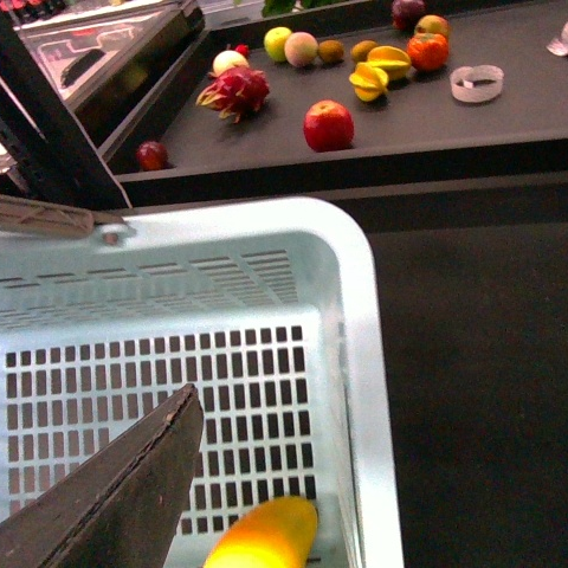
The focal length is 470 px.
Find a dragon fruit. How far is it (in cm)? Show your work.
Pixel: (236, 89)
Endpoints: (213, 80), (263, 104)
Size in pixels = √((263 − 213)² + (104 − 80)²) = 55 px
True size ≈ 11.9 cm
Distance from the camera = focal length × true size ÷ size in pixels = 470 × 11.9 ÷ 55 = 101.7 cm
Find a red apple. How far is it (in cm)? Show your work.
Pixel: (329, 124)
Endpoints: (303, 126), (354, 126)
Size in pixels = 354 − 303 = 51 px
True size ≈ 9.5 cm
Distance from the camera = focal length × true size ÷ size in pixels = 470 × 9.5 ÷ 51 = 87.5 cm
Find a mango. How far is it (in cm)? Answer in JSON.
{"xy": [263, 536], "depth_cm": 32.5}
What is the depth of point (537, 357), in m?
0.521
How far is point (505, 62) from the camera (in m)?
0.965
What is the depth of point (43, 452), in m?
0.412
